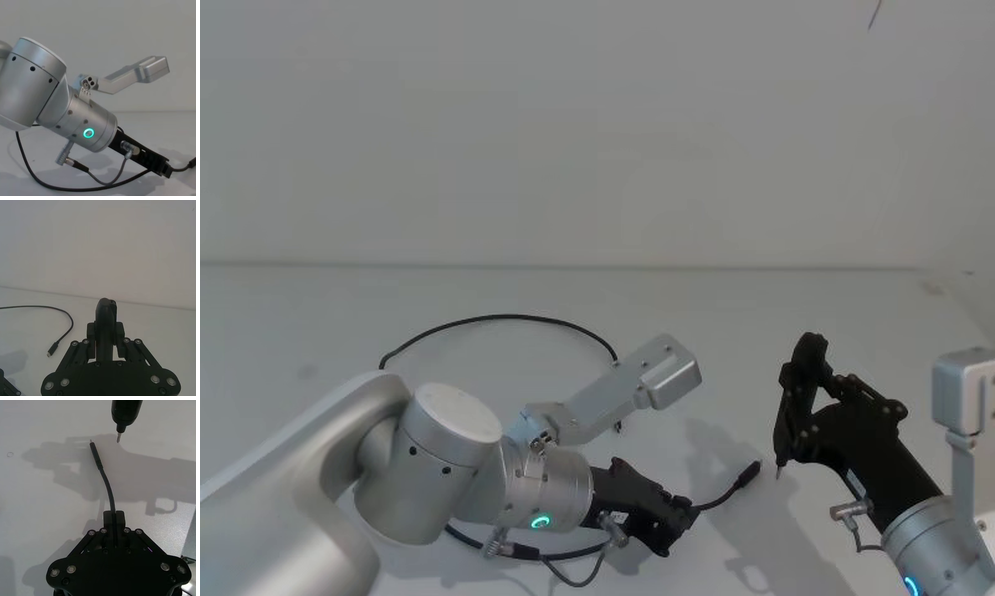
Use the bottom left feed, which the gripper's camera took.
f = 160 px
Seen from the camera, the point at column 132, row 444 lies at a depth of 22.0cm.
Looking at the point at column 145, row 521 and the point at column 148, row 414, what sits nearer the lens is the point at column 145, row 521.
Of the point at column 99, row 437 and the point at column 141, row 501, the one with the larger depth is the point at column 99, row 437.
